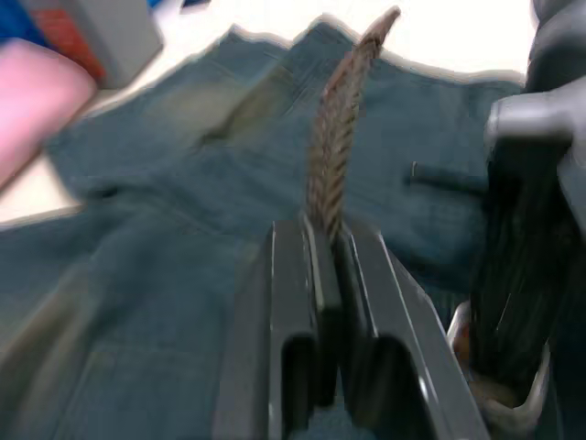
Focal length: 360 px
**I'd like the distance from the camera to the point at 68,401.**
Approx. 212 mm.

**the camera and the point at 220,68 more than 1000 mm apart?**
Nope.

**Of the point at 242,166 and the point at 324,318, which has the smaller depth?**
The point at 324,318.

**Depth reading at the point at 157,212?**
Approx. 277 mm.

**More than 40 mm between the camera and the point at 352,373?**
Yep.

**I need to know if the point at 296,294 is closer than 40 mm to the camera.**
Nope.

